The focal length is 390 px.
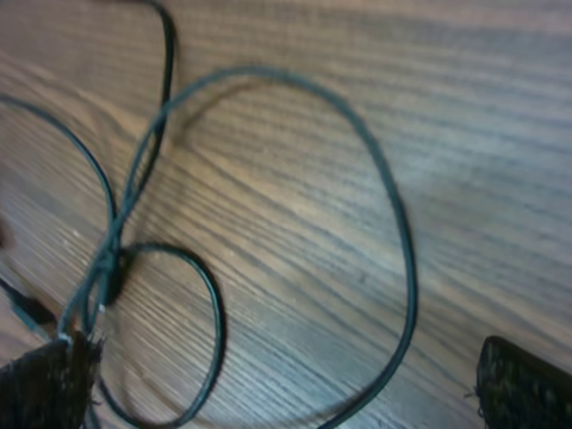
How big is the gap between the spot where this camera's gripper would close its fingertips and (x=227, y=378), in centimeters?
12.7

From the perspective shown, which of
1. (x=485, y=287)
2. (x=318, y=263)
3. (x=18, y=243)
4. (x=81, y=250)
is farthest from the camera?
(x=18, y=243)

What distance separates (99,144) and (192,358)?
14.1cm

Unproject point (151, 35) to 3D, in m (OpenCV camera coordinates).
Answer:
(-0.079, -0.106, 0.227)

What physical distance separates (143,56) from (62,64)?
0.067 metres

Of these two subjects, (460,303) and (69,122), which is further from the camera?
(69,122)

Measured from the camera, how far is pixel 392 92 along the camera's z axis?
0.578 feet

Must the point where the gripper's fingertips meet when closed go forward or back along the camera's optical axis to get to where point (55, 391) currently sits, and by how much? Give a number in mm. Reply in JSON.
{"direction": "back", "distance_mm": 18}

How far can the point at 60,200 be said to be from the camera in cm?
25.3

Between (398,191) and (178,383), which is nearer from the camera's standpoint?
(398,191)

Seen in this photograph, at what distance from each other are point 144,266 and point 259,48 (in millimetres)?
138

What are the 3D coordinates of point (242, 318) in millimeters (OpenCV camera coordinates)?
(-23, 54, 203)

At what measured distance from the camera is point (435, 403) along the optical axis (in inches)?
6.59

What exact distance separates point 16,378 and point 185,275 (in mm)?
147

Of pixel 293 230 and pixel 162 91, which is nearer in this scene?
pixel 293 230

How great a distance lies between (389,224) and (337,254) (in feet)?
0.092

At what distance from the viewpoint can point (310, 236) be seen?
0.622 ft

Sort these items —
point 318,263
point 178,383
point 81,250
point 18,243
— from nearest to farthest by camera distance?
1. point 318,263
2. point 178,383
3. point 81,250
4. point 18,243

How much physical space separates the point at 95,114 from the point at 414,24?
19.2 cm

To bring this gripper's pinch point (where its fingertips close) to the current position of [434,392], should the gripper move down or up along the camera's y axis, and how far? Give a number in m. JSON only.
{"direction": "down", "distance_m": 0.044}

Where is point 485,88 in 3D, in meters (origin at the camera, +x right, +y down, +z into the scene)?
(0.085, -0.054, 0.162)

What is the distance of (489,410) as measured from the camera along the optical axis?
0.292ft

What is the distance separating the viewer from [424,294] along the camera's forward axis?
170 millimetres

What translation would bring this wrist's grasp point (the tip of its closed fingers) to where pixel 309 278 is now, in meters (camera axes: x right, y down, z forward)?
(0.010, -0.003, 0.095)

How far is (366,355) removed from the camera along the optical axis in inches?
7.04

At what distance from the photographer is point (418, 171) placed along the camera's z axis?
171 millimetres

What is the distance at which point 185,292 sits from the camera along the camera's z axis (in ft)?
0.709
